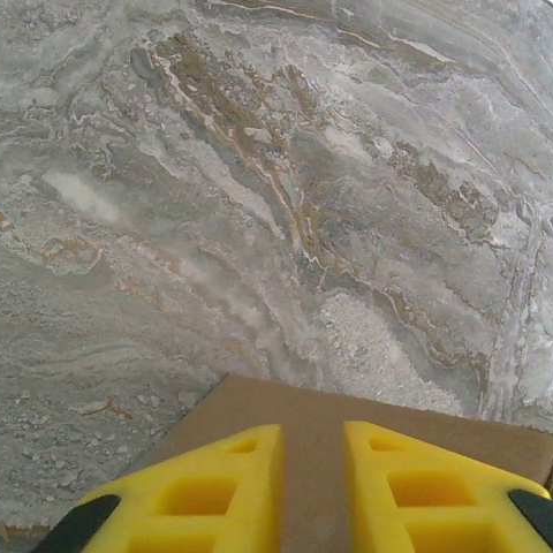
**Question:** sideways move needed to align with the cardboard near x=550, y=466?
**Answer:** right by 5.1 centimetres

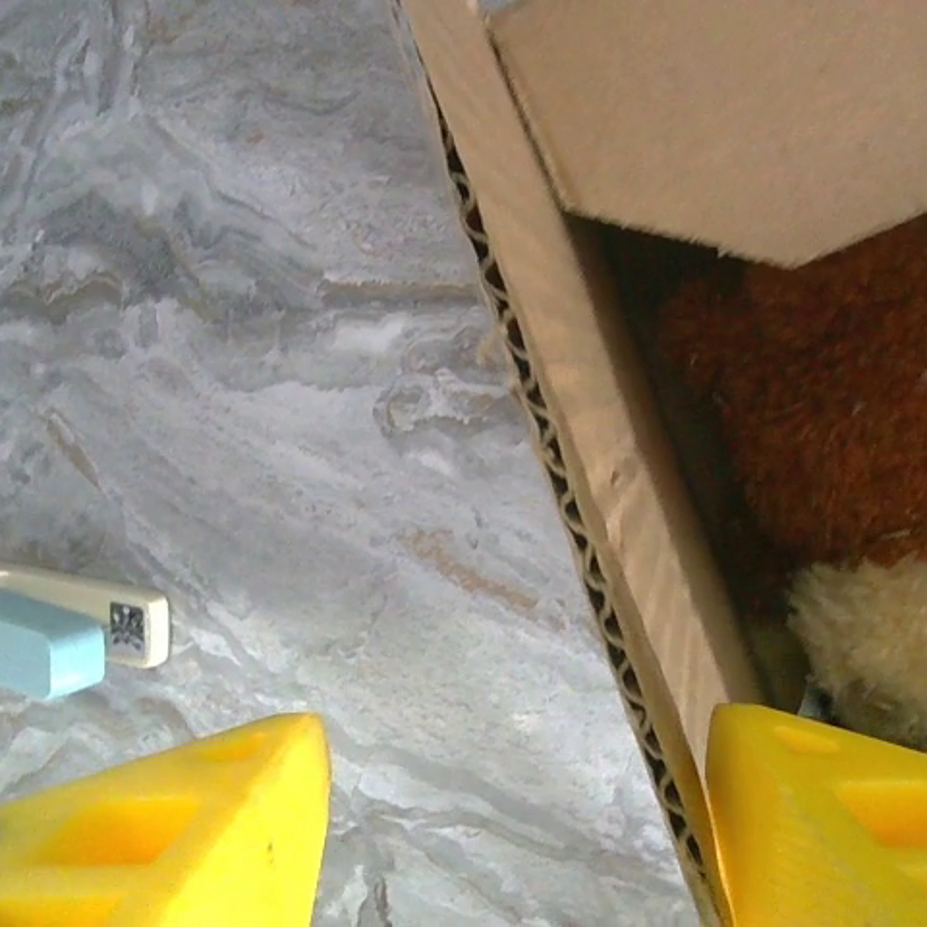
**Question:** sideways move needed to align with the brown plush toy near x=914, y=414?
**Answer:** right by 10.4 centimetres

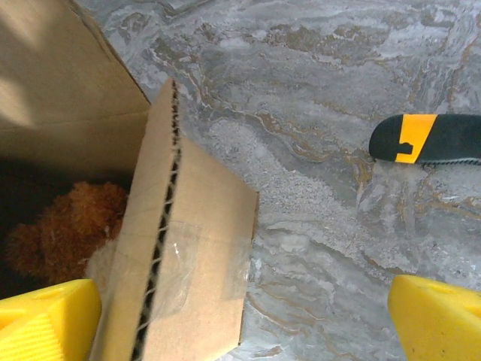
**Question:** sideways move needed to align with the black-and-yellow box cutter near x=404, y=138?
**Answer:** right by 12.5 centimetres

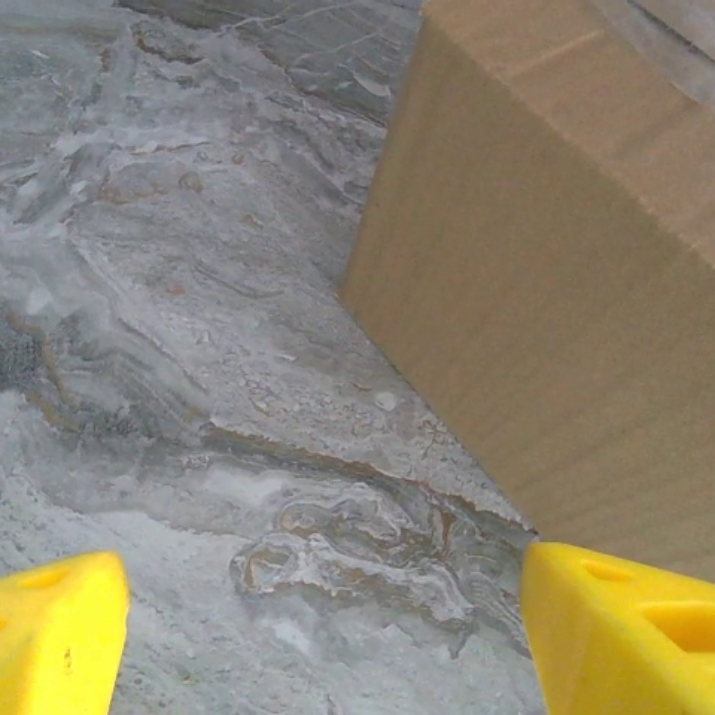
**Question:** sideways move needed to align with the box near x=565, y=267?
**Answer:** right by 7.5 centimetres

